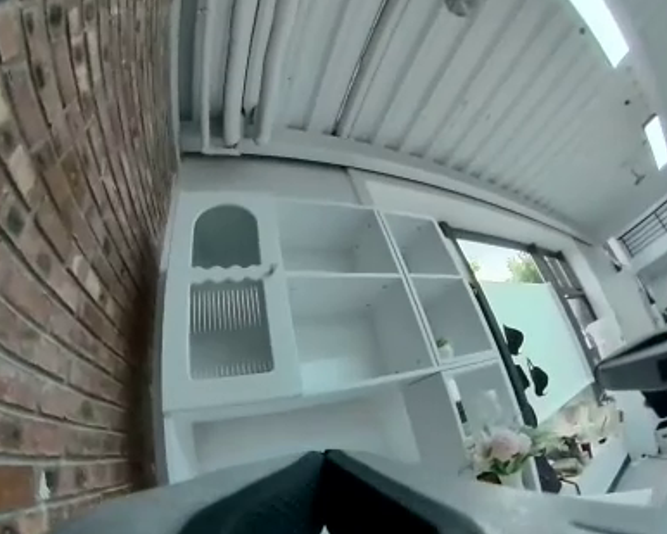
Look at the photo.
Where along the depth axis is the spot at [158, 270], counting from the camera (m)? Number only.
0.90
distance camera the spot at [215, 128]
Answer in m. Number only.
1.33
Can you tell me whether the spot at [486, 189] or the spot at [550, 230] is closer to the camera?
spot at [486, 189]
The spot at [222, 286] and the spot at [294, 432]: which one is nearer to the camera?
spot at [222, 286]
how far away is the spot at [158, 270] from the spot at [222, 286]
Answer in m. Number only.
0.50
Estimate how far from the lens the spot at [526, 311] is. Answer in m. Number only.
2.19
Between the spot at [550, 230] and the spot at [215, 128], how far is it (m)? Number only.
3.75
